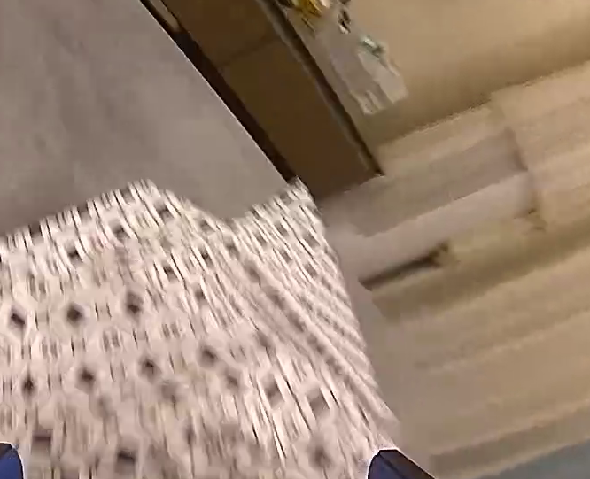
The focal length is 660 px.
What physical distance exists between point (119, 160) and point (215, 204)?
130 mm

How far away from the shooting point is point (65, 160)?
0.326m

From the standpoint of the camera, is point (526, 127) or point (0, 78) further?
point (526, 127)

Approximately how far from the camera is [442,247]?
2.135m

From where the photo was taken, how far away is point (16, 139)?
29.1 centimetres

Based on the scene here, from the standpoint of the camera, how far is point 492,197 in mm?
1982

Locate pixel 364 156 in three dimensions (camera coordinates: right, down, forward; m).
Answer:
(0.204, -0.242, 1.926)

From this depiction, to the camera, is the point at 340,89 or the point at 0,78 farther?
the point at 340,89

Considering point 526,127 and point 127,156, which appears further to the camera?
point 526,127

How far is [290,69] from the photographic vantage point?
166.2 cm

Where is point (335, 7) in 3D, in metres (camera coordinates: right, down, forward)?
(0.131, -0.671, 1.857)

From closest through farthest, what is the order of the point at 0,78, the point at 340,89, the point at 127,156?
the point at 0,78 → the point at 127,156 → the point at 340,89

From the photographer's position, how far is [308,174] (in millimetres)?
1943

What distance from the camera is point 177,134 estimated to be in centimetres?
48.6

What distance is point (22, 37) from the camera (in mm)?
332

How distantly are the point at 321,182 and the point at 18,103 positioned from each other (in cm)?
168.6

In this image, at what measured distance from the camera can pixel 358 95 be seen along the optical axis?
2.028 meters

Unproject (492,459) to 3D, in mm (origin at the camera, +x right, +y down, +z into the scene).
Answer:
(612, 638, 1871)

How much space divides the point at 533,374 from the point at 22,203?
6.098 ft

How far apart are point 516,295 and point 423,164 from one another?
504mm

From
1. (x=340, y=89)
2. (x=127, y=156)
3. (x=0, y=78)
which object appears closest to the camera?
(x=0, y=78)

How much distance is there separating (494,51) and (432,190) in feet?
1.772

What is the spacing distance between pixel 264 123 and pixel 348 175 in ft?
1.052
